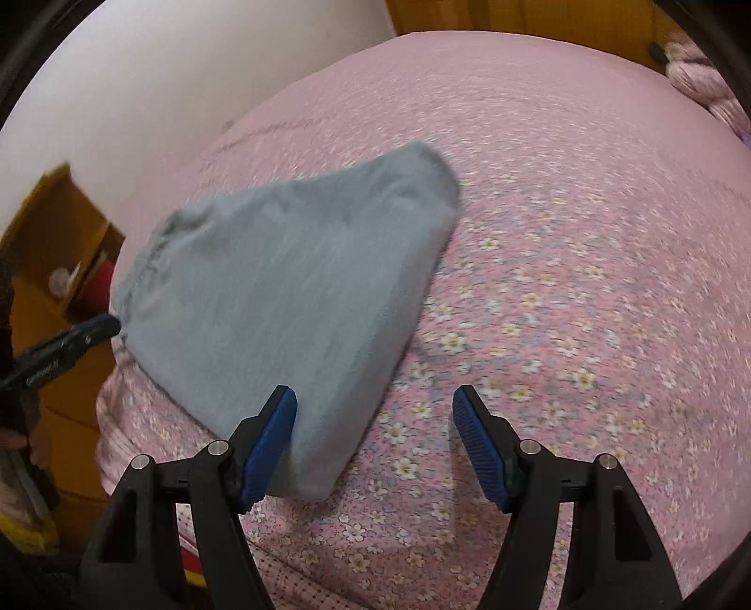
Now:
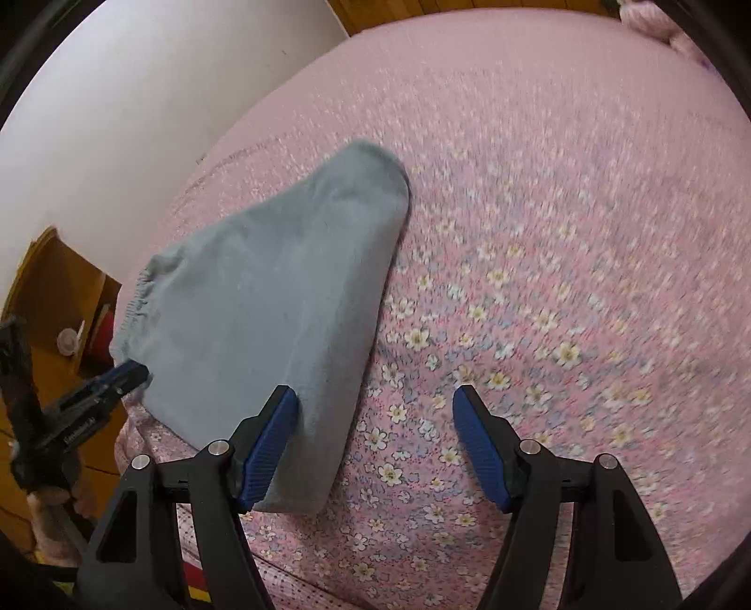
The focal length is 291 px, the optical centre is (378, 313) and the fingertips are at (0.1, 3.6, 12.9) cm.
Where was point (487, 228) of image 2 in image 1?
[526, 254]
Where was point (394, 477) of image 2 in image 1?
[409, 471]
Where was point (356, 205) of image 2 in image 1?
[411, 205]
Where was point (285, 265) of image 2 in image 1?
[327, 248]
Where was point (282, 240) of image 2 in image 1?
[327, 223]
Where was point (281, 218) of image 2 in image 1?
[329, 201]
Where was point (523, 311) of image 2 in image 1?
[550, 334]
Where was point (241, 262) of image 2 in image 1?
[278, 235]
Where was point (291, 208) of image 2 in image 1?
[342, 192]
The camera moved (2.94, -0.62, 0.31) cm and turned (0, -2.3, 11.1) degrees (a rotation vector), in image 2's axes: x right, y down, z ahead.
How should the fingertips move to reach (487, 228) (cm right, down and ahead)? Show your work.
In image 1: (526, 254)
Lens distortion: too large to triangulate
Estimated depth: about 17.0 cm
Right of the camera: about 6.9 cm
Down from the camera: about -5.4 cm
From the fingertips = (right, down, depth) - fingertips = (6.9, -5.4, 17.0) - (0.1, 3.6, 12.9) = (6.8, -9.0, 4.1) cm
Would the fingertips close on that exact spot? no
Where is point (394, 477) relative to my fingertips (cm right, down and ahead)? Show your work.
In image 1: (409, 471)
Lens distortion: too large to triangulate
Estimated depth: about 12.7 cm
Right of the camera: about 0.8 cm
Down from the camera: about 8.1 cm
From the fingertips = (right, down, depth) - fingertips = (0.8, 8.1, 12.7) - (0.1, 3.6, 12.9) = (0.7, 4.5, -0.2) cm
Would the fingertips close on that exact spot? no
